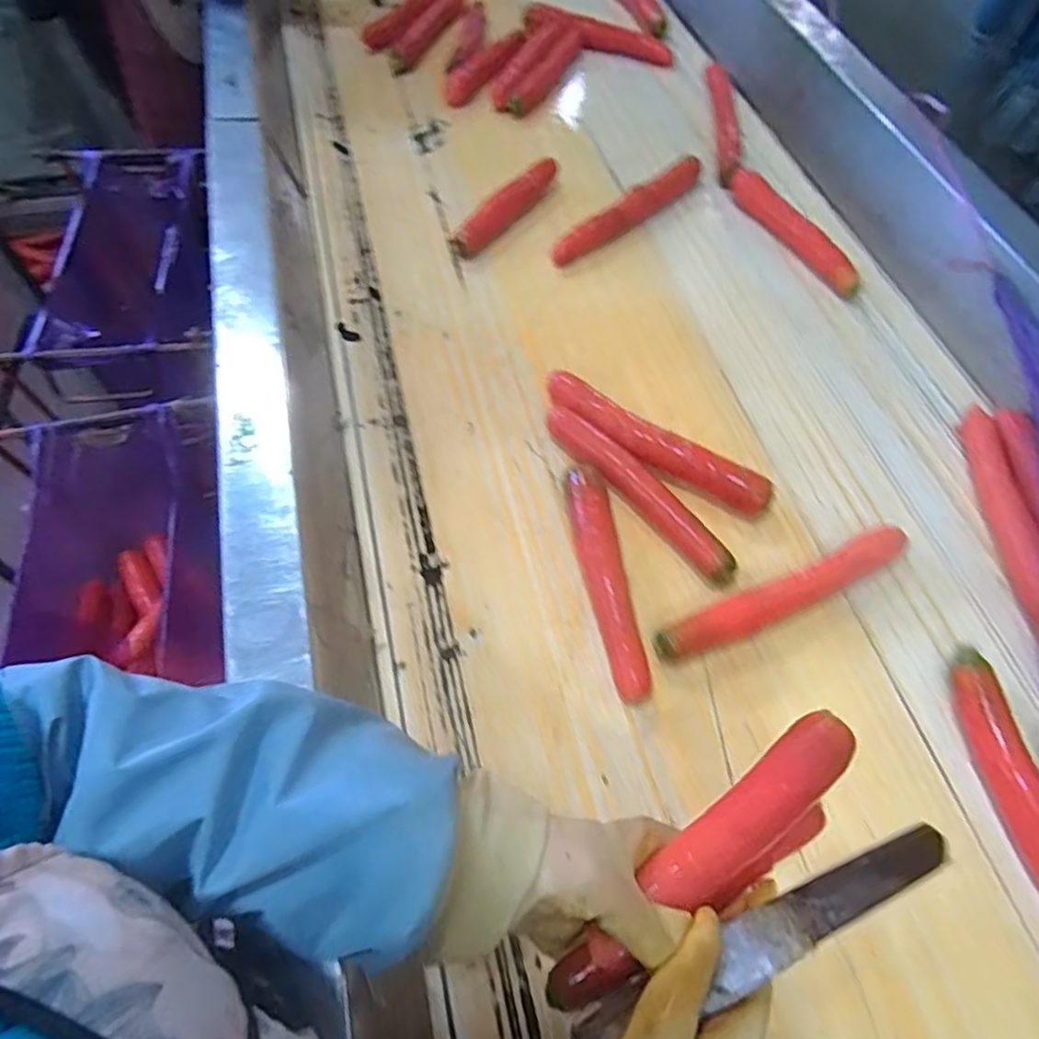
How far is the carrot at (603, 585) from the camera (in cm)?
54.9
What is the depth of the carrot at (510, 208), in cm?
81.3
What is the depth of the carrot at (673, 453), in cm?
62.3
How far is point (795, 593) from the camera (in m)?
0.536
